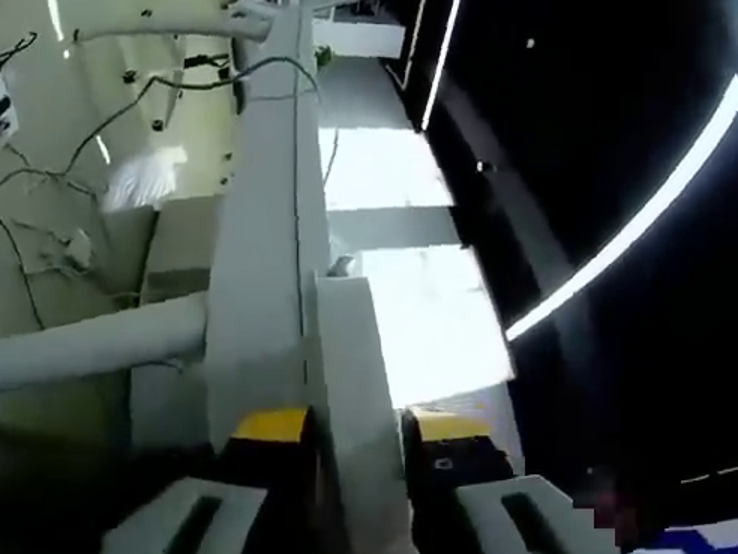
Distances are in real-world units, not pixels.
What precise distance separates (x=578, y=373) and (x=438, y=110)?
3.760m

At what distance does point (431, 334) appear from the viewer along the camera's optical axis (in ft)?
10.139

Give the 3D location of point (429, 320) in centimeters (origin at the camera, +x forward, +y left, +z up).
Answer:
(316.0, -62.0, -44.4)

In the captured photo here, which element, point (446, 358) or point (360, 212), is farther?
point (360, 212)

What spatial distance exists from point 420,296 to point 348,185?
1703mm

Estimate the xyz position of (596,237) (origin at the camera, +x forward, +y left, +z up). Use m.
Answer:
(1.851, -1.662, 0.262)

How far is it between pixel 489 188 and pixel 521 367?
6.324 ft

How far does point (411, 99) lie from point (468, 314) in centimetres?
384.7

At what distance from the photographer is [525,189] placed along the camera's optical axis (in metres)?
2.595

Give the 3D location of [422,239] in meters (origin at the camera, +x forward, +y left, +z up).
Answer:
(3.576, -0.614, 0.427)

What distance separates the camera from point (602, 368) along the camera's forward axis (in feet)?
6.185

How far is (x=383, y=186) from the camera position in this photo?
396.6 centimetres

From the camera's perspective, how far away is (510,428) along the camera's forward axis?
8.742 feet

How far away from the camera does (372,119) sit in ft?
15.243

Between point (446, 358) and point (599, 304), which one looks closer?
point (599, 304)

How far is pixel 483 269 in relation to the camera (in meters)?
3.447

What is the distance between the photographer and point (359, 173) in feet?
13.205

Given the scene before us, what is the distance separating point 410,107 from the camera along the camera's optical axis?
4.893 meters

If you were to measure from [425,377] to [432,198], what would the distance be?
2270 mm

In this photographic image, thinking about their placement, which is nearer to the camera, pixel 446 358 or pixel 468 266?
pixel 446 358

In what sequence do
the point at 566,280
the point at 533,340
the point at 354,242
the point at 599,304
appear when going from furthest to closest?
the point at 354,242 > the point at 533,340 > the point at 566,280 > the point at 599,304

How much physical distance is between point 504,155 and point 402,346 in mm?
2159

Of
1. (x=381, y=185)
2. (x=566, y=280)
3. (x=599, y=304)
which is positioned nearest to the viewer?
(x=599, y=304)
